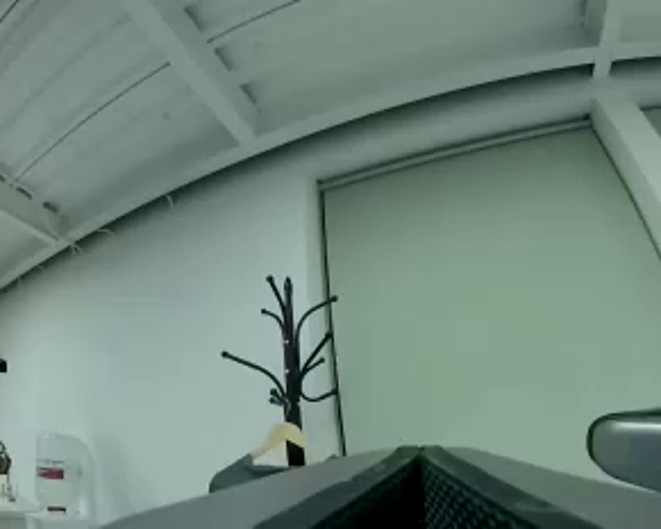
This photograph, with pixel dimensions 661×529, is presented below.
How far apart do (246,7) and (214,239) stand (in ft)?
3.860

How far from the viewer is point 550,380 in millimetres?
1108

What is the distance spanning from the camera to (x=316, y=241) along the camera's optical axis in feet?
5.836

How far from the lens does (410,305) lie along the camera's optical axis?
1.490 meters

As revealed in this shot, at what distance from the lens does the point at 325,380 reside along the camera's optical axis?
4.898 ft

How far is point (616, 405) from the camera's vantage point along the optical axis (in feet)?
3.113

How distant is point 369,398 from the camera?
140.5cm

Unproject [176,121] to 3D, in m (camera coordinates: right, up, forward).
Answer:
(-0.912, 0.816, 1.927)

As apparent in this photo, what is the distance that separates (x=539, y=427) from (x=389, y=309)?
2.669 feet

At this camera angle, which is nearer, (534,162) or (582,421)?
(582,421)

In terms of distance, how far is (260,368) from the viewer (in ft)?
3.438

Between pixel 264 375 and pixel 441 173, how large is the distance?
1.318 metres

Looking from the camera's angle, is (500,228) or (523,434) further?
(500,228)

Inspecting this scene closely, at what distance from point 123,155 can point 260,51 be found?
114.9 centimetres

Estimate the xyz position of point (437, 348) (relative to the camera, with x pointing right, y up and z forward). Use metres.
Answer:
(0.440, -0.357, 1.362)

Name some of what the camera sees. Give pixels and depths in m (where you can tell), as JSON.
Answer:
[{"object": "black branched coat rack", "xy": [287, 348], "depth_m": 1.075}, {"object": "pale wooden hanger", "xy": [287, 446]}]

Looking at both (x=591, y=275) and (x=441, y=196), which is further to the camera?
(x=441, y=196)

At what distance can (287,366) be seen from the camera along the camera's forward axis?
104.8 centimetres
